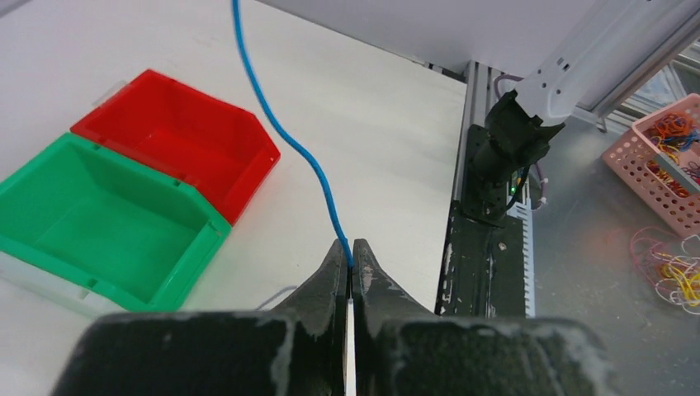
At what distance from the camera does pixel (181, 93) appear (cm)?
42.2 cm.
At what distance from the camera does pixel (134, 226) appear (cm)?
39.2 cm.
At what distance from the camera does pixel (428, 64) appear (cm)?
74.3 cm.
